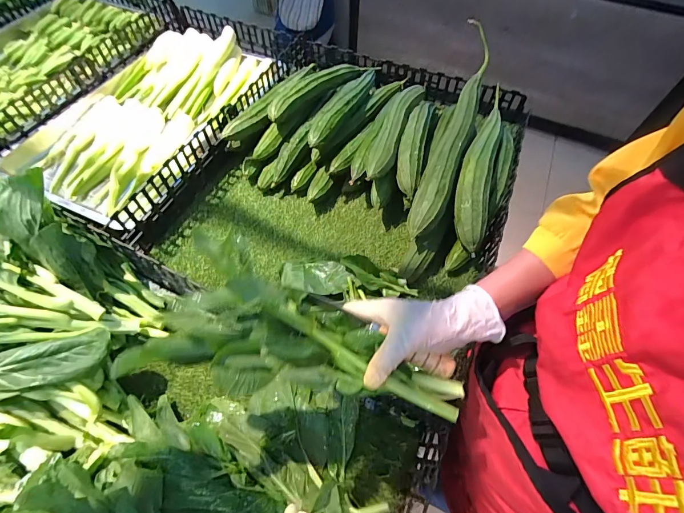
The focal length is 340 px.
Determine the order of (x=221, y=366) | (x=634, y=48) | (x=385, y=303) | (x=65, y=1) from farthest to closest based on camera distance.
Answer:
(x=634, y=48), (x=65, y=1), (x=385, y=303), (x=221, y=366)

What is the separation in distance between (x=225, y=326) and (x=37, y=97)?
84.2 cm

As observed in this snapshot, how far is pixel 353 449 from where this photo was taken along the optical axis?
501 mm

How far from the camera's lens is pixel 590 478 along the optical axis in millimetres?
237

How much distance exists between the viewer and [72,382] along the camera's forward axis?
0.424m

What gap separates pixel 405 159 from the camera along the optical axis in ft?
2.098

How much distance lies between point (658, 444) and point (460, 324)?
0.515 ft

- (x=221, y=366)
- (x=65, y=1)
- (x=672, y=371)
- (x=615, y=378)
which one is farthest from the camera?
(x=65, y=1)

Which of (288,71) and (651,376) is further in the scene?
(288,71)

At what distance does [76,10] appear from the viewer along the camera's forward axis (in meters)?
1.152

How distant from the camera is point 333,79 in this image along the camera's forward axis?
0.819 meters

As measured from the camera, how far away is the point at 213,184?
785 millimetres

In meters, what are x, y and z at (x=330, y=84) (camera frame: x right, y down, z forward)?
(-0.026, -0.406, 0.817)

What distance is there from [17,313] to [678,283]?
64.6 cm

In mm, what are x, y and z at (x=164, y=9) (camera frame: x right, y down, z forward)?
(-537, -746, 1044)

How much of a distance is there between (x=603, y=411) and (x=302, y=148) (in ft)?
2.082

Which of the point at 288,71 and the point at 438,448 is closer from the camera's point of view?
the point at 438,448

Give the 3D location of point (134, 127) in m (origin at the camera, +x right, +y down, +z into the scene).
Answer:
(-0.506, -0.315, 0.840)

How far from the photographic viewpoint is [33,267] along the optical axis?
0.452 metres

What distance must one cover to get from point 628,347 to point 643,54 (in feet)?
6.870

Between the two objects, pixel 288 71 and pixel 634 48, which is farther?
pixel 634 48

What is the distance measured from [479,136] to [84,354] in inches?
28.74

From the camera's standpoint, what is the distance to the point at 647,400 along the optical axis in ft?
0.700
